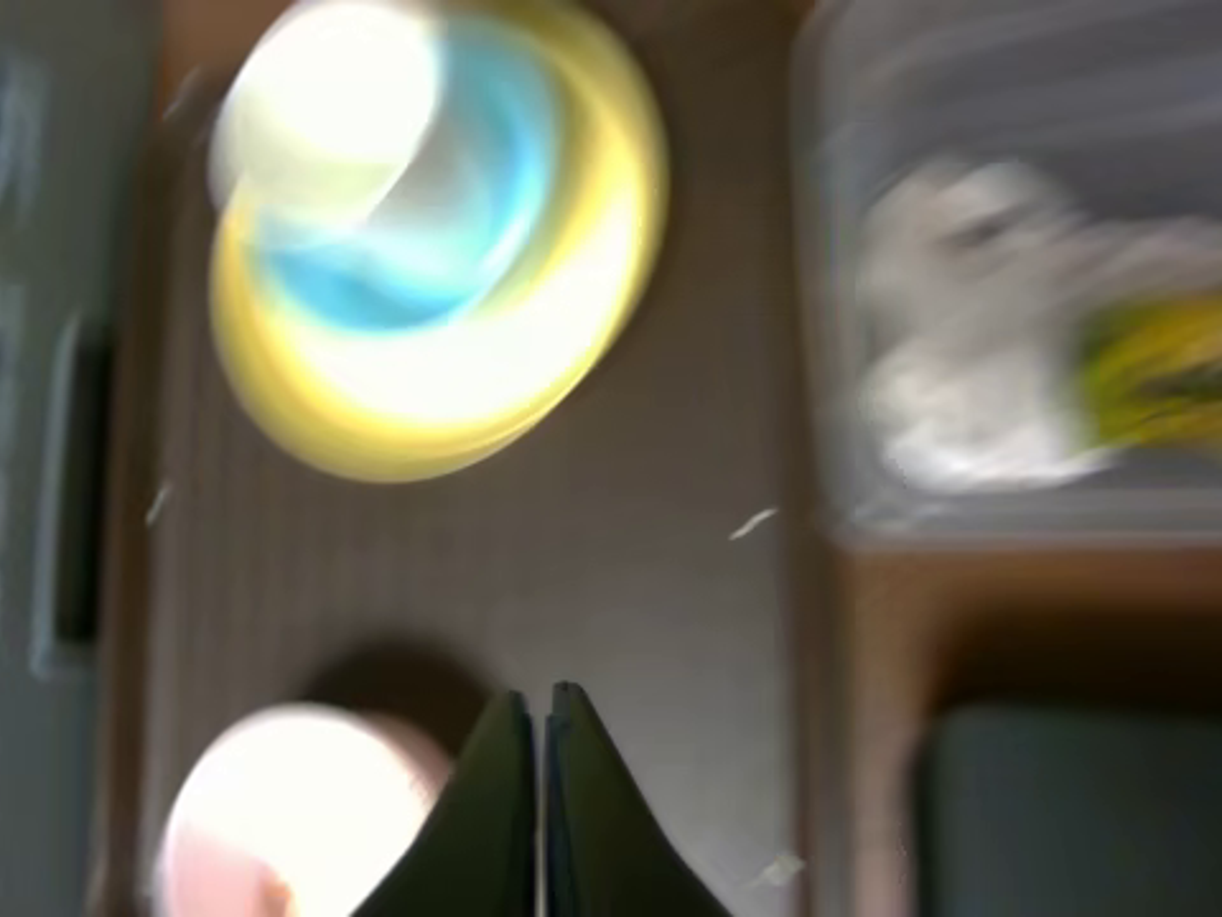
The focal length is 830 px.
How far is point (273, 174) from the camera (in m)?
0.27
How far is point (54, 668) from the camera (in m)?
0.35
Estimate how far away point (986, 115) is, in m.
0.27
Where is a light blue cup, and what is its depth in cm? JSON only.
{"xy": [390, 278], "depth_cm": 30.2}
